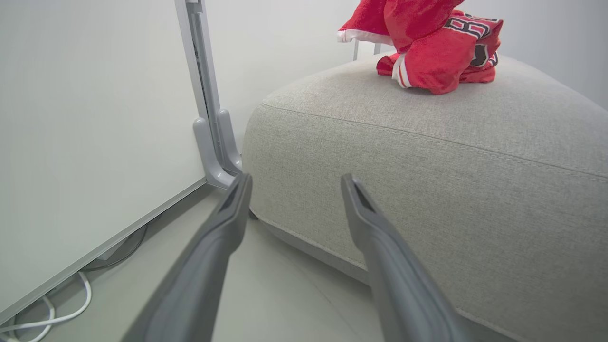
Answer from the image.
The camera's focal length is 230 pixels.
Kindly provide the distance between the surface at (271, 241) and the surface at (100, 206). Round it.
~14 inches
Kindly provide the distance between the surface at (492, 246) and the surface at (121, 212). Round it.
~24 inches
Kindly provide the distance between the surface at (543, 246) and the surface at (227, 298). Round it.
~19 inches
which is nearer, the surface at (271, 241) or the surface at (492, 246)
the surface at (492, 246)
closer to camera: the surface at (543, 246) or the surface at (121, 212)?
the surface at (543, 246)
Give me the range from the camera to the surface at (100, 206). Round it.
~17 inches
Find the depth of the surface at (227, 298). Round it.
~17 inches
